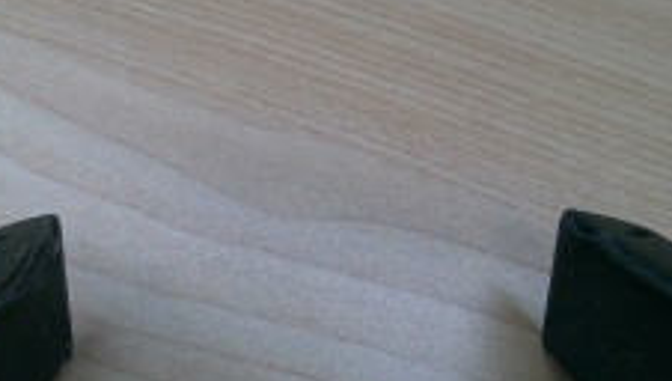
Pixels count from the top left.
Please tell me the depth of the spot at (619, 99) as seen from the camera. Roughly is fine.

About 14 cm

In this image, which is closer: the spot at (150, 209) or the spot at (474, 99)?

The spot at (150, 209)

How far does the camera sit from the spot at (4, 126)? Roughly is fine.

About 12 cm

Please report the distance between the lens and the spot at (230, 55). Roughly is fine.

About 13 cm

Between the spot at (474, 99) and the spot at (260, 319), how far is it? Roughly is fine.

About 6 cm

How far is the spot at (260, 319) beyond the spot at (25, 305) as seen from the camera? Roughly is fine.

About 3 cm

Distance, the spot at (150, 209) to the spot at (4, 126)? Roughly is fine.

About 3 cm

